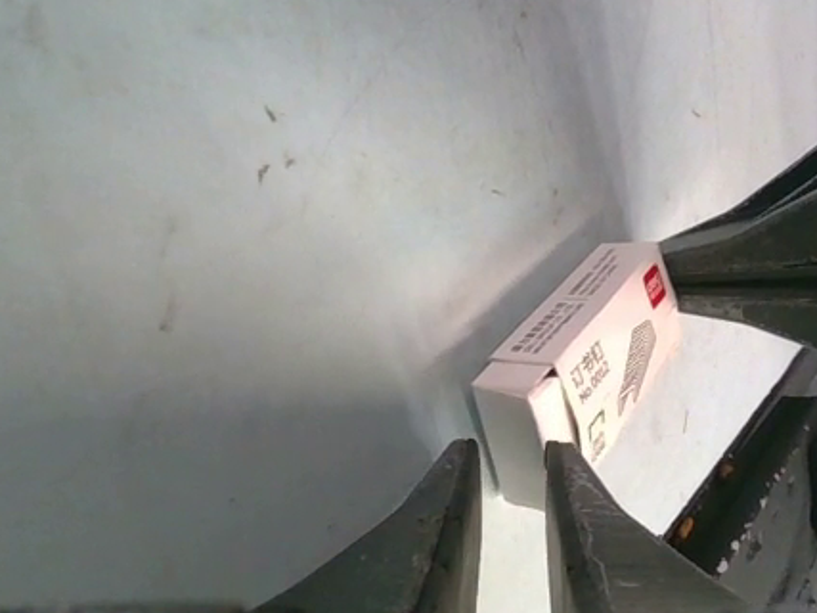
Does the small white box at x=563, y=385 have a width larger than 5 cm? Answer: no
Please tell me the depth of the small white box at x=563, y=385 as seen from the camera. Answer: approx. 15.5 cm
